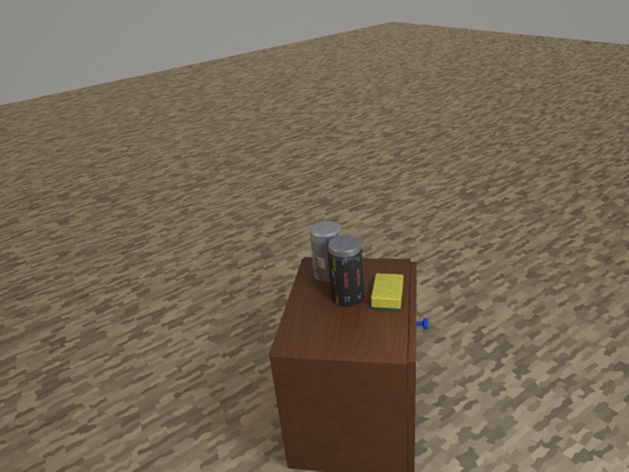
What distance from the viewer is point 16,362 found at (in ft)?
4.953

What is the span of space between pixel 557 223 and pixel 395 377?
124.8 centimetres

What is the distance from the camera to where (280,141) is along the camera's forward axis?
2.938m

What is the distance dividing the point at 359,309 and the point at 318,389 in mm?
180

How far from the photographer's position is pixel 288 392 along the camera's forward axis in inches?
40.27

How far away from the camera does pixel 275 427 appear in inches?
48.61

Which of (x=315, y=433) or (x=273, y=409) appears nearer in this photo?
(x=315, y=433)

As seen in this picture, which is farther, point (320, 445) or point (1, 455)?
point (1, 455)

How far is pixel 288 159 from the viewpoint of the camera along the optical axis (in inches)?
105.99

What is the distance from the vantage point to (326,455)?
1097mm

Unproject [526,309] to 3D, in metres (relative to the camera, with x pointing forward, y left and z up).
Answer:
(1.526, -0.600, -0.208)

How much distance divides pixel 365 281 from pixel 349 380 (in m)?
0.255

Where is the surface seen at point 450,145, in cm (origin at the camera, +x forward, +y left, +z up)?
(267.8, -67.8, 45.1)

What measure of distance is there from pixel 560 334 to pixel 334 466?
719 mm

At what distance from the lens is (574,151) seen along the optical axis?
8.142 feet

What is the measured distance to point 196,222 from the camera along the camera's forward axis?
7.127 ft

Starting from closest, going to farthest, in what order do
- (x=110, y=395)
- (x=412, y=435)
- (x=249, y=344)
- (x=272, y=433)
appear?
(x=412, y=435), (x=272, y=433), (x=110, y=395), (x=249, y=344)

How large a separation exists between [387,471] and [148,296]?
38.65 inches

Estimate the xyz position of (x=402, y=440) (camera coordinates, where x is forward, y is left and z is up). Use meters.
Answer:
(1.036, -0.170, -0.392)

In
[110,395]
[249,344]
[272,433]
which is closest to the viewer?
[272,433]

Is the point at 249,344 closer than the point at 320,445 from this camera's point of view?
No

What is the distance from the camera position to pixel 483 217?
2010mm

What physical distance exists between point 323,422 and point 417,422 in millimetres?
278
